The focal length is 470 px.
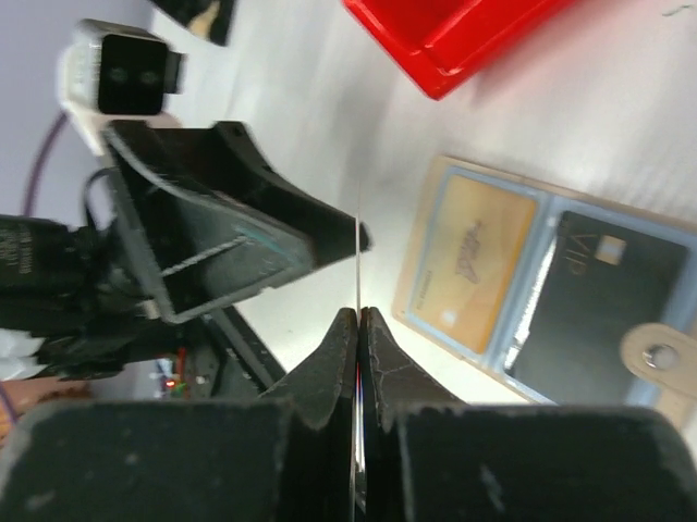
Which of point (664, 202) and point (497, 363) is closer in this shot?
point (664, 202)

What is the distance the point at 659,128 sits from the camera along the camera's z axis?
19.1cm

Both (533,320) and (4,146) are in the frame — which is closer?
(533,320)

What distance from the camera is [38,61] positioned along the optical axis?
0.588 m

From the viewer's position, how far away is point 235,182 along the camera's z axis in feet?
0.806

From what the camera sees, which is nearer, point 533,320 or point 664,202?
point 664,202

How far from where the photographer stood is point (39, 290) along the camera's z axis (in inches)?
10.41

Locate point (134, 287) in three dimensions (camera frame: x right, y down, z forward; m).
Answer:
(-0.124, 0.016, 0.276)

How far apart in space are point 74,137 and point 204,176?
529 millimetres

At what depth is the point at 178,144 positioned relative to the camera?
243 mm

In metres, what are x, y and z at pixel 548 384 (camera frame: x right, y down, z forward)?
(0.095, 0.059, 0.219)

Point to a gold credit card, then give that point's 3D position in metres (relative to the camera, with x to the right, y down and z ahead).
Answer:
[471, 261], at (0.066, 0.000, 0.251)

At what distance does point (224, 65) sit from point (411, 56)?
30.2cm

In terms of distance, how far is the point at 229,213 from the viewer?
0.208m

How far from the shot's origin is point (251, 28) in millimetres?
432

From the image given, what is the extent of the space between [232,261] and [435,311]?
0.121 m

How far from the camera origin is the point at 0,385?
76.1 cm
